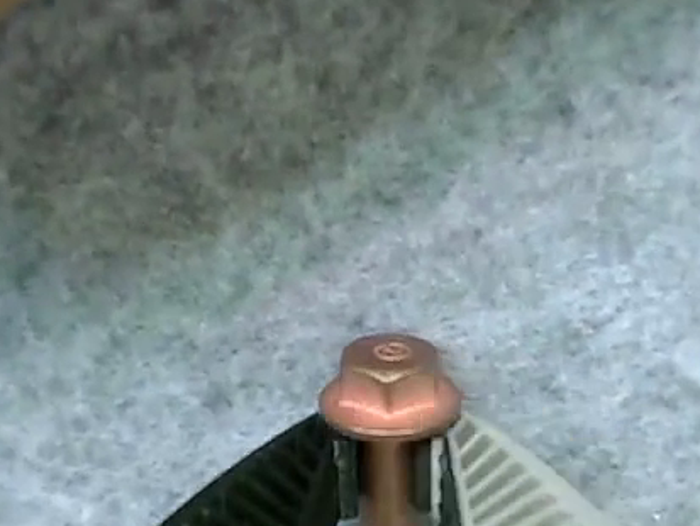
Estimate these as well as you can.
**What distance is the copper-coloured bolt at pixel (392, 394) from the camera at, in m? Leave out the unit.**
0.104

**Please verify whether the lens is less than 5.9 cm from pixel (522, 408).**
Nope.

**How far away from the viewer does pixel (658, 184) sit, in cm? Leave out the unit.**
10.1

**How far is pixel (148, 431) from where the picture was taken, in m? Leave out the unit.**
0.118

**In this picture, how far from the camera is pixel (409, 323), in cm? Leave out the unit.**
10.9

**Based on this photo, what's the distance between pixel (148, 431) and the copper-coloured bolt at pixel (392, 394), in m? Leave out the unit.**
0.040

